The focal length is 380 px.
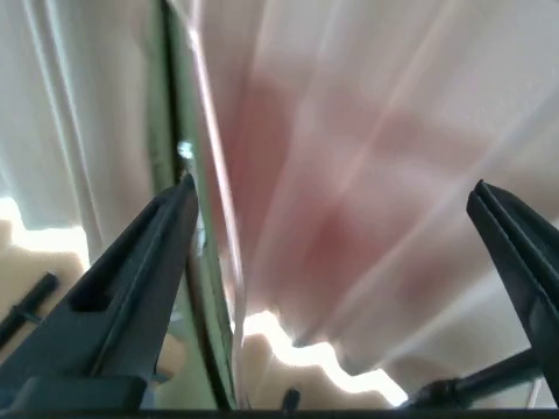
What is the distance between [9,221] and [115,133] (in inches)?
23.53

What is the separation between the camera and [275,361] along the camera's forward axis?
3.398ft

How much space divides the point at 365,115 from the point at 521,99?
187mm

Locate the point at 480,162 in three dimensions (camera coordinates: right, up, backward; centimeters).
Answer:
(28.2, 6.6, -50.4)

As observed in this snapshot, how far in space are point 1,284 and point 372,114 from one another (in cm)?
100.1

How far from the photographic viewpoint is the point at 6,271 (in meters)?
1.00

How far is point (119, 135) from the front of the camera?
0.69 m

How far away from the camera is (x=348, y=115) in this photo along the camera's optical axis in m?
0.51

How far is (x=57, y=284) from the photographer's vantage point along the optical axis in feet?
3.31

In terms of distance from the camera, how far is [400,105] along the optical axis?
472 millimetres

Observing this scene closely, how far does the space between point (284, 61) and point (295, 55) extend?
1.7cm

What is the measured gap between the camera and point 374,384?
1027 mm

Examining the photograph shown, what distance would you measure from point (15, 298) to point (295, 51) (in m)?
0.94

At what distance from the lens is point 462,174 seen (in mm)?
531

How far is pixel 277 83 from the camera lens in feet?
1.62

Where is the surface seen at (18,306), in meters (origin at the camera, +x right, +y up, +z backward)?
(-0.638, -0.239, -0.958)

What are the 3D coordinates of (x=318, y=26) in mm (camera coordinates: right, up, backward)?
(45, 207, -420)
